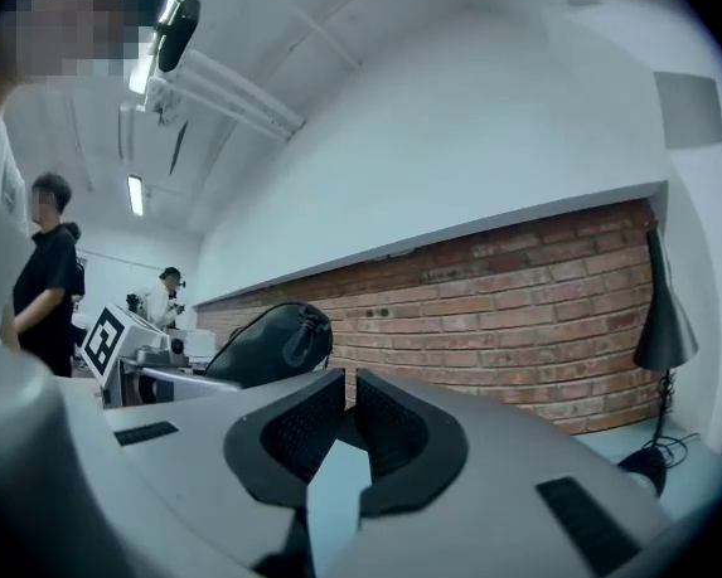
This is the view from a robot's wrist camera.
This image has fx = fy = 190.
Please tell me whether the spot at pixel (x=245, y=176) or the spot at pixel (x=475, y=244) is farther from the camera. -> The spot at pixel (x=245, y=176).
What's the distance from my viewpoint to the spot at pixel (x=187, y=294)? I need it in feet. -> About 10.0 ft.
Which is at less depth: the spot at pixel (x=319, y=121) or the spot at pixel (x=226, y=166)? -> The spot at pixel (x=319, y=121).
What's the depth of the spot at pixel (x=227, y=314) in this frame? I need it in feet. -> About 6.4 ft.
I want to know how far the spot at pixel (x=247, y=258) is from the camera. I need it in feet. -> About 4.9 ft.
How far apart are the spot at pixel (x=475, y=244) and the spot at pixel (x=319, y=121) in real space, point to point? I need it in feet. -> About 5.1 ft.
The spot at pixel (x=226, y=166) is how far from the spot at pixel (x=245, y=176)? I need it in feet. -> About 1.0 ft.
